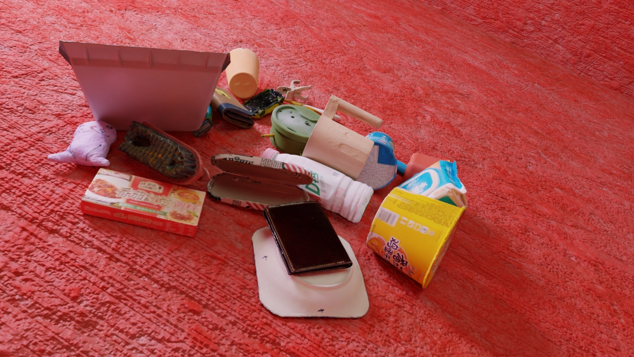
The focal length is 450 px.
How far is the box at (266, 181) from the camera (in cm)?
71.2
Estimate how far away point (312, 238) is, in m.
0.636
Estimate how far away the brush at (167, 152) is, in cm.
68.9
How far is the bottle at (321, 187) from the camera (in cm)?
77.5
